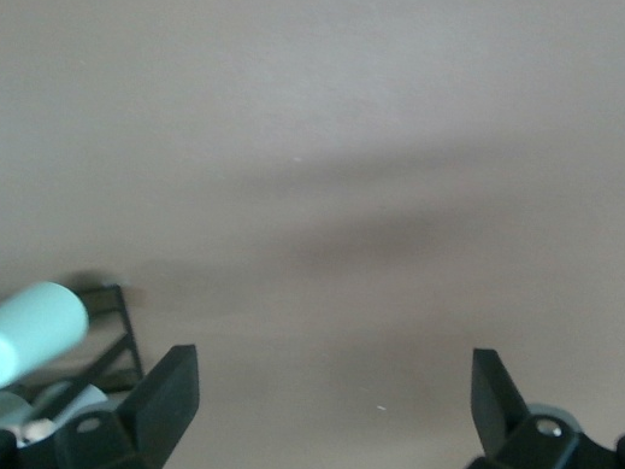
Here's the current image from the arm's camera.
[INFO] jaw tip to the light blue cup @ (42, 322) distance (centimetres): 40.4
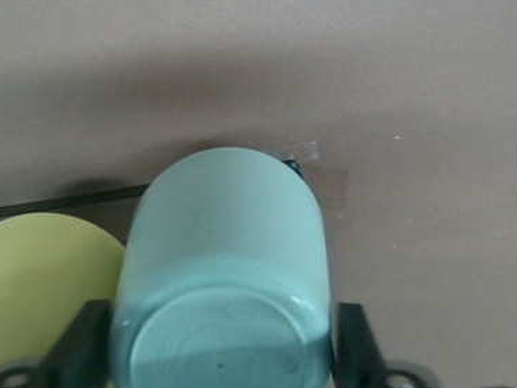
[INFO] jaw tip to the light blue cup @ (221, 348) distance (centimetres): 3.4
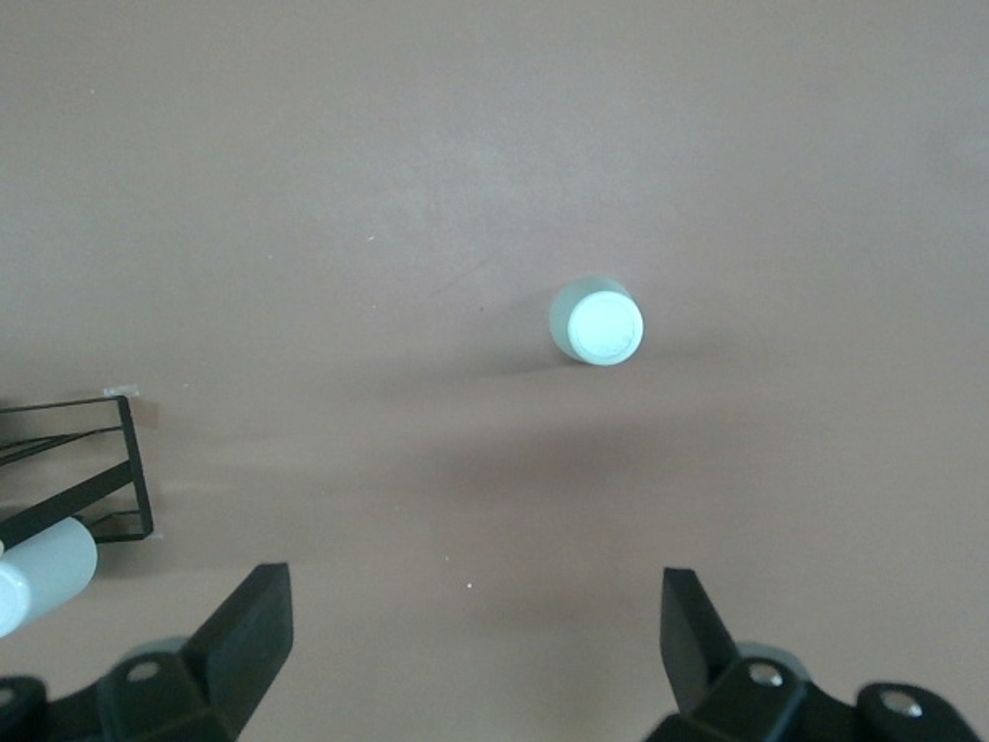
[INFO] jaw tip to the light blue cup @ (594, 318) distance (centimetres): 30.4
